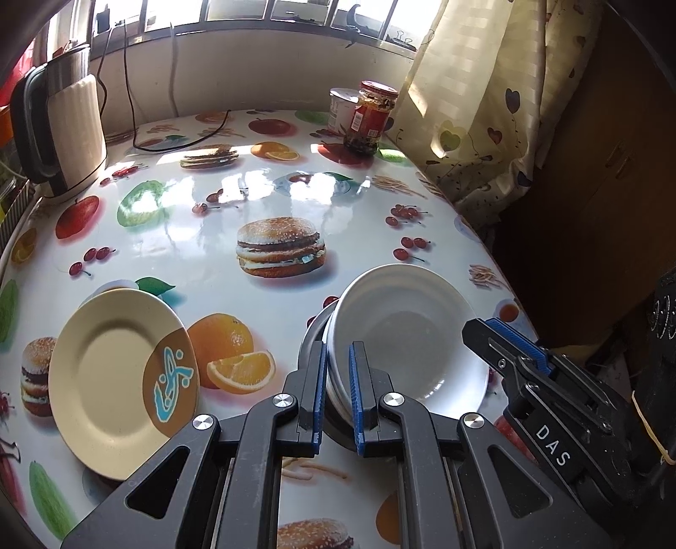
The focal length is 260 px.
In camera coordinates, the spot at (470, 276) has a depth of 12.4 inches.
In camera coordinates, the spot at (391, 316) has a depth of 6.0 inches.
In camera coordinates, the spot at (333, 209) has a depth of 12.6 inches.
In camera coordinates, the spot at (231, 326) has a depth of 8.1 inches.
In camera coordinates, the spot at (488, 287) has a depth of 12.3 inches.
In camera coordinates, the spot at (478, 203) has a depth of 21.7 inches.
